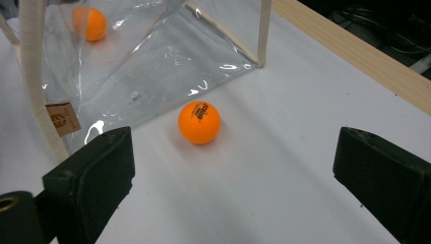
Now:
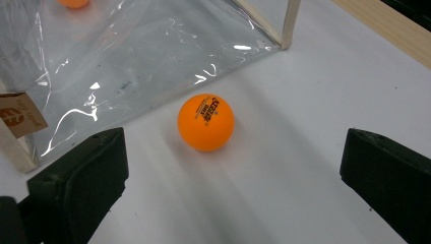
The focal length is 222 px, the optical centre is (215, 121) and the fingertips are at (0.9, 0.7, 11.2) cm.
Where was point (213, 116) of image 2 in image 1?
[204, 116]
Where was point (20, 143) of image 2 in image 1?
[62, 141]
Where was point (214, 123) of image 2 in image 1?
[205, 121]
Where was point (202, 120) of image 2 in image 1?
[196, 119]
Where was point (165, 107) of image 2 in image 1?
[167, 113]
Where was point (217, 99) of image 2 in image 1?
[207, 104]
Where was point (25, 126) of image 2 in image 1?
[66, 128]
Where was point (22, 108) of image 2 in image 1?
[66, 114]
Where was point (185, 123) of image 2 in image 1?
[183, 122]
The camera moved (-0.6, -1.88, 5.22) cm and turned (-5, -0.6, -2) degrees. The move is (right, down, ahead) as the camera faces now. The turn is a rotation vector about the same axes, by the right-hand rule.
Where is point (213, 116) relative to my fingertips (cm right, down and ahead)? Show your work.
Match in image 1: (204, 116)
Lens distortion: small
Without the rotation = (204, 116) rotated by (5, 0.6, 2) degrees = (207, 96)
Shift in y = 96 - 116 = -20 px
Pixels from centre = 96 - 121 = -25 px
Depth = (focal length × move down - pixels from centre × move ahead) / shift = (222 × (-1.88) - (-25) × 5.22) / (-20) = (-417.36 - (-130.5)) / (-20) = -286.86 / (-20) = 14.3 cm
Right of the camera = (x - centre x) × depth / focal length = (213 - 215) × 14.3 / 222 = -0.1 cm
Down from the camera = (y - centre y) × depth / focal length = (116 - 121) × 14.3 / 222 = -0.3 cm
Offset = (right, down, depth) - fingertips = (-0.1, -0.3, 14.3) - (0.9, 0.7, 11.2) = (-1.0, -1.0, 3.1) cm
Would the fingertips close on that exact spot? no
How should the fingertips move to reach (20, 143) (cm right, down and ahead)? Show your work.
Match in image 1: (62, 141)
Lens distortion: small
Without the rotation = (62, 141) rotated by (5, 0.6, 2) degrees = (66, 116)
Shift in x = 66 - 20 = 46 px
Pixels from centre = 66 - 215 = -149 px
Depth = (focal length × move right - pixels from centre × move ahead) / shift = (222 × (-0.6) - (-149) × 5.22) / 46 = (-133.2 - (-777.78)) / 46 = 644.58 / 46 = 14.0 cm
Right of the camera = (x - centre x) × depth / focal length = (20 - 215) × 14.0 / 222 = -12.3 cm
Down from the camera = (y - centre y) × depth / focal length = (143 - 121) × 14.0 / 222 = 1.4 cm
Offset = (right, down, depth) - fingertips = (-12.3, 1.4, 14.0) - (0.9, 0.7, 11.2) = (-13.2, 0.7, 2.8) cm
Would the fingertips close on that exact spot? no
